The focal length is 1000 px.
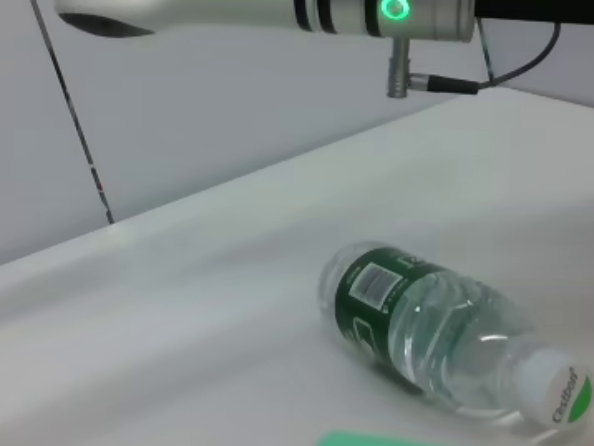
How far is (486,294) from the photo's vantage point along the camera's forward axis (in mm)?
487

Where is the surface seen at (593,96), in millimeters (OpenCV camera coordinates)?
(255, -109, 864)

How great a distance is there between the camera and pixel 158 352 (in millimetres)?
648

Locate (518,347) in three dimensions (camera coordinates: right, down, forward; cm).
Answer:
(9.9, 5.6, 45.7)

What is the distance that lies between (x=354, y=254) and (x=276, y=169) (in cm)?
38.6

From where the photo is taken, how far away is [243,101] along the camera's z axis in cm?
94.0

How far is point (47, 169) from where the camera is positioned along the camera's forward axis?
90.3 cm

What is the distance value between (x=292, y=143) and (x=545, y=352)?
553 mm

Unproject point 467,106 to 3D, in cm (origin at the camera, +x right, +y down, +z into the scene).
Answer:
(16.4, -11.2, 96.5)

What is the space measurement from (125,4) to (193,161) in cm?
43.9

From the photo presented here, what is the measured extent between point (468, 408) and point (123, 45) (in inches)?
20.84

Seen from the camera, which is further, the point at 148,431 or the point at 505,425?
the point at 148,431

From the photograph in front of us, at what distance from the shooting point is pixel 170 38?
2.954 feet

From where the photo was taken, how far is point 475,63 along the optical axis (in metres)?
0.997

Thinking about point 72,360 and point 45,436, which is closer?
point 45,436

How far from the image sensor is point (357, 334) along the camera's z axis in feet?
1.754

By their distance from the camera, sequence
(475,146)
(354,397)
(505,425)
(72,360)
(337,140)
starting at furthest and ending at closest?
(337,140), (475,146), (72,360), (354,397), (505,425)

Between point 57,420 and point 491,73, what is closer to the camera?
point 57,420

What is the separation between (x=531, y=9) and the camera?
46.6 cm

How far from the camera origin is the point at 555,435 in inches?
18.20

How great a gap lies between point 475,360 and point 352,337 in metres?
0.091

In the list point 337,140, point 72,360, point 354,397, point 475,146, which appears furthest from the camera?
point 337,140

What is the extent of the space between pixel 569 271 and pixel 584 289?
0.092ft
